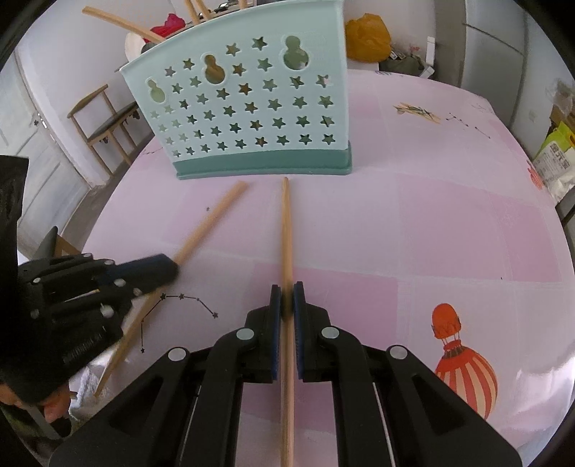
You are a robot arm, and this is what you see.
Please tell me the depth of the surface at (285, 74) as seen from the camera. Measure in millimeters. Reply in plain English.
Depth: 119 millimetres.
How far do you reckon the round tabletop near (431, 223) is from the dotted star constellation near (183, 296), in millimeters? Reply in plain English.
Estimated: 192 millimetres.
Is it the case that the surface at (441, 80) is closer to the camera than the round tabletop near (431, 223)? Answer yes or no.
No
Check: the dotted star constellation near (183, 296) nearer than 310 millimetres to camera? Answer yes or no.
Yes
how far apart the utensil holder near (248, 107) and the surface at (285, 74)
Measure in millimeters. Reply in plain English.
Straight line: 41 millimetres.
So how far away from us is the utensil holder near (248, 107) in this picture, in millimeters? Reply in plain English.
146 millimetres, roughly.
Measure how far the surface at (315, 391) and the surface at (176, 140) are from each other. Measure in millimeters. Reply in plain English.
Estimated: 230 millimetres.
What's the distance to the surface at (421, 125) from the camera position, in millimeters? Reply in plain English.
I'd say 215 millimetres.
